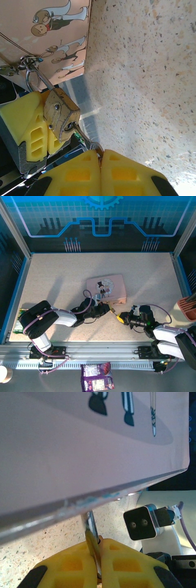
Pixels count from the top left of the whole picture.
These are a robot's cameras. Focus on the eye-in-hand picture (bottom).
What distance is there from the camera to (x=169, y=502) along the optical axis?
0.41 metres

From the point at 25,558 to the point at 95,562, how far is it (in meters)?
0.09

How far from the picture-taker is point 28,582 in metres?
0.05

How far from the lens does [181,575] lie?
169 millimetres

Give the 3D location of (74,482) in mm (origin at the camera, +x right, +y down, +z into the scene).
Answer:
(-11, -3, 71)

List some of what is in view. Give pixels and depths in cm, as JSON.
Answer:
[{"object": "padlock", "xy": [91, 524], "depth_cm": 7.6}]

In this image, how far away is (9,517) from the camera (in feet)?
0.16

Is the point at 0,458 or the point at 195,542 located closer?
the point at 0,458

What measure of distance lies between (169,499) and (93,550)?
396mm

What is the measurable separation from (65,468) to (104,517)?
20.2 centimetres

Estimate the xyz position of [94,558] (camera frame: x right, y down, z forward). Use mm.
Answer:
(-2, 29, 68)

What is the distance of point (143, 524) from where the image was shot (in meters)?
0.20

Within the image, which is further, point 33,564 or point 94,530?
point 33,564

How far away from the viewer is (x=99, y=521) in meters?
0.25

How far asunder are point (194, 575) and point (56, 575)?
16.4cm

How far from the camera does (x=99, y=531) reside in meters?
0.25

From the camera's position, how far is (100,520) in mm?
247

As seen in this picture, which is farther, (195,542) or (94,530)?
(195,542)
